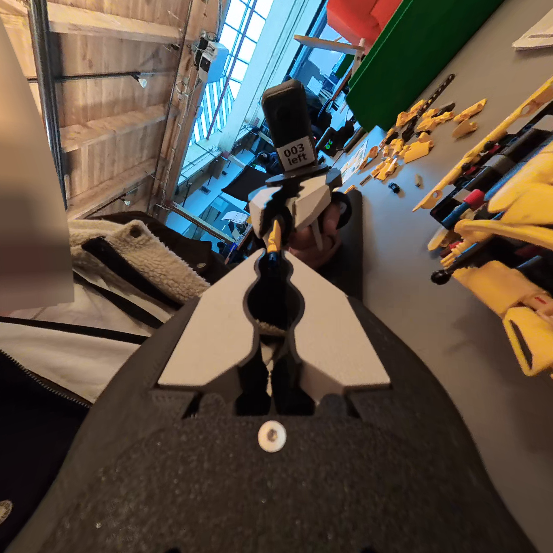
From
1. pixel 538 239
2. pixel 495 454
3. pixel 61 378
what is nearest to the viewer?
pixel 538 239

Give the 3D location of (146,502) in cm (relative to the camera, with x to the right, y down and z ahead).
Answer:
(-2.3, 4.0, 4.1)

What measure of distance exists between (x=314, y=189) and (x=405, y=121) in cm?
31.3

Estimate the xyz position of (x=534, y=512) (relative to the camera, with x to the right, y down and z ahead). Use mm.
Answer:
(92, 84, 83)

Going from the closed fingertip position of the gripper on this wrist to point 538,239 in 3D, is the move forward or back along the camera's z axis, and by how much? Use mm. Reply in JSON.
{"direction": "back", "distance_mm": 86}

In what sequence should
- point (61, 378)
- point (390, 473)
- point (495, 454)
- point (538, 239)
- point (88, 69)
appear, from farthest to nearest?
point (88, 69) → point (61, 378) → point (495, 454) → point (538, 239) → point (390, 473)

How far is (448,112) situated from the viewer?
280mm

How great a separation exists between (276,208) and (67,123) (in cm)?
452.7

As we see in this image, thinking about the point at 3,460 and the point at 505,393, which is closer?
the point at 505,393

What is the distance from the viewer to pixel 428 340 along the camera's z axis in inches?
5.94

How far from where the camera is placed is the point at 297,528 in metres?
0.04

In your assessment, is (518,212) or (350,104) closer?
(518,212)

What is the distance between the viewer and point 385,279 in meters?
0.22

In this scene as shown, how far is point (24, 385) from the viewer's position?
20.2 centimetres

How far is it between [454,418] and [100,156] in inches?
204.83

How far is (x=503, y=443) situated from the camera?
9.8cm

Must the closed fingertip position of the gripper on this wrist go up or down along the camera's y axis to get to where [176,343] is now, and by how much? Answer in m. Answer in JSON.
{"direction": "down", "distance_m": 0.037}

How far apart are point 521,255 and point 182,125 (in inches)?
235.14

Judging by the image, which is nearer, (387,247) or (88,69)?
(387,247)

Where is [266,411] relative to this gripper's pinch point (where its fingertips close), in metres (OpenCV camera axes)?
(-0.009, 0.156, 0.090)

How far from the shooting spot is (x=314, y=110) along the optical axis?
11.732 feet

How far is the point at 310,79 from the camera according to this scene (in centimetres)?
479.0

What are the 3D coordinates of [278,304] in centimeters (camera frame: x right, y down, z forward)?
(0.3, 4.4, 36.5)

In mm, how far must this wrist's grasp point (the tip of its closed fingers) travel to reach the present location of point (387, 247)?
151

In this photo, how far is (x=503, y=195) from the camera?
81 millimetres

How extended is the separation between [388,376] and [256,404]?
0.21 m

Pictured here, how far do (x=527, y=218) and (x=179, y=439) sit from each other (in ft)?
0.37
